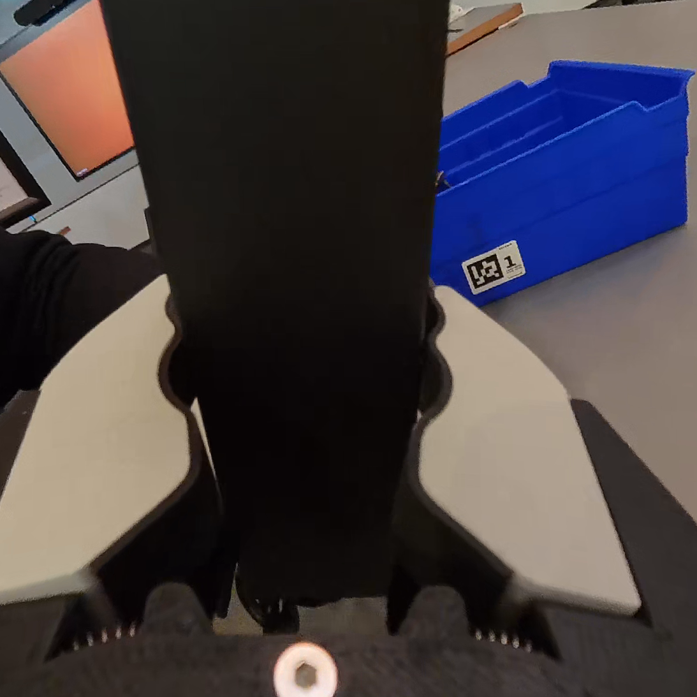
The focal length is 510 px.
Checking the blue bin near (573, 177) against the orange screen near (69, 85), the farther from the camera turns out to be the orange screen.
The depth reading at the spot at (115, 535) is 6.4cm.
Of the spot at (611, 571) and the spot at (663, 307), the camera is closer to the spot at (611, 571).
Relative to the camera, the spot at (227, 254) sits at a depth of 8.8cm.
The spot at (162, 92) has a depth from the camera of 7.2cm.
